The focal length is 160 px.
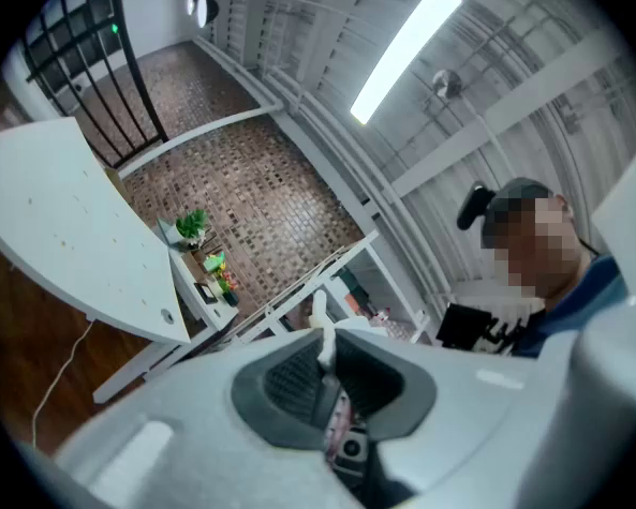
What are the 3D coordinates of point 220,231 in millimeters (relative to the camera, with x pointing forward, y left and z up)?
(1378, 920, 205)

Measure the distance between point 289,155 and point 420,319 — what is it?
221.2 cm

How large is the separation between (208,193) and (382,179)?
1.74 meters

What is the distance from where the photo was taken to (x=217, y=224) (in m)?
1.38

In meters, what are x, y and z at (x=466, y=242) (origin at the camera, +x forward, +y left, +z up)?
(1.406, -1.655, 0.114)

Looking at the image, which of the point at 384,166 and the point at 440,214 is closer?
the point at 440,214

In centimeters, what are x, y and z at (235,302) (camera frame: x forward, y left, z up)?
(121.1, 67.1, -39.7)

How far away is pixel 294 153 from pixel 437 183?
166.3cm

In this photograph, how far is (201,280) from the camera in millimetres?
885

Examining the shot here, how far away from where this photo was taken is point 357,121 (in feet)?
5.08

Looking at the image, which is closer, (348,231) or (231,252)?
(231,252)

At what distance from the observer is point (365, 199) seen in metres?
2.12

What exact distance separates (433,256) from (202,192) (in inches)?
97.96

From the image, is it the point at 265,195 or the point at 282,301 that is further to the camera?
the point at 265,195

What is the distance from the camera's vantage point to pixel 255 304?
138.3cm

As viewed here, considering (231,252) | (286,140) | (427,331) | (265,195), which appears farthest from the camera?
(427,331)

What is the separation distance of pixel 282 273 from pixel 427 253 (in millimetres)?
1496

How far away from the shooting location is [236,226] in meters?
1.44

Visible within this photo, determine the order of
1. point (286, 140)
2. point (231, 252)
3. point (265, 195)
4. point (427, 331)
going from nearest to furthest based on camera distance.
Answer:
point (231, 252) → point (265, 195) → point (286, 140) → point (427, 331)

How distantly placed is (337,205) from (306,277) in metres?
0.92

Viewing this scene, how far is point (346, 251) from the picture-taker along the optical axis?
4.901 feet

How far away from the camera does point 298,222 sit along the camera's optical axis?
1.65m

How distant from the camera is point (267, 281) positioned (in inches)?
57.20
